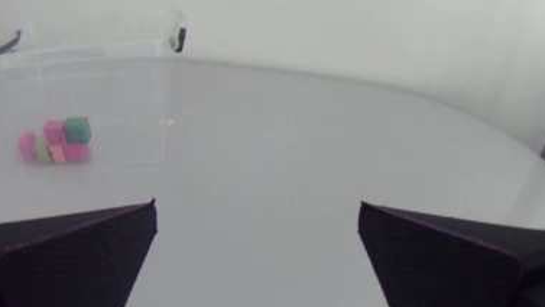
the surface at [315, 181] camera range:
17.1 in
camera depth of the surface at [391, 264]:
3.3 in
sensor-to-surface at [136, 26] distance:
17.7 in
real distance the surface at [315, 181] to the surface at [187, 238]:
7.3 in
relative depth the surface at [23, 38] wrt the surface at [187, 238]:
2.1 in
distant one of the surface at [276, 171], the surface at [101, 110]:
The surface at [276, 171]
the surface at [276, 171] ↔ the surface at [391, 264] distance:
14.1 in
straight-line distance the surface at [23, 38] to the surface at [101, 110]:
9.1 in
